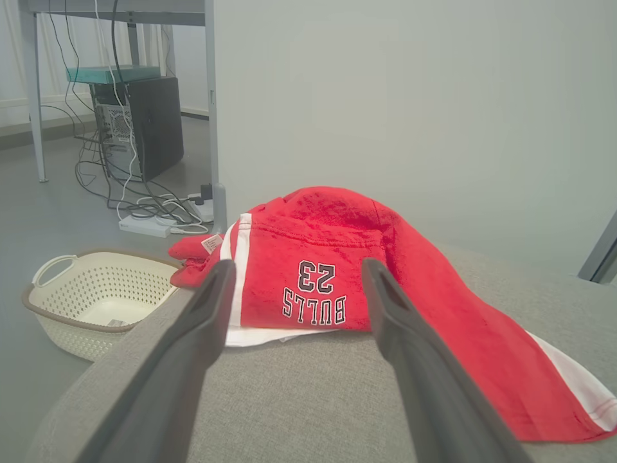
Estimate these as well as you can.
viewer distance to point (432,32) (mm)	627
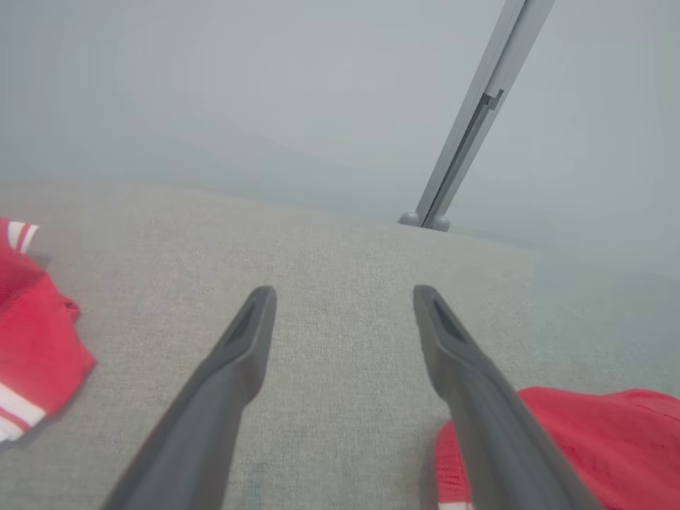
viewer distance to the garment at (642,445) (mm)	177
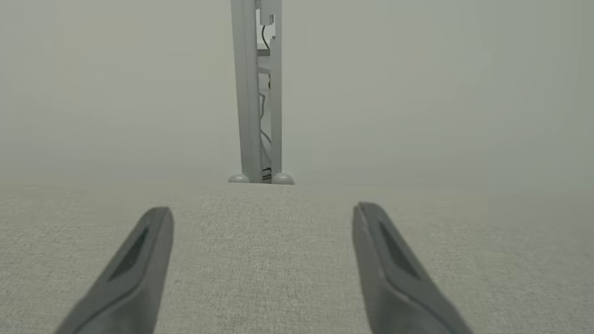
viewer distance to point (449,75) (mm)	692
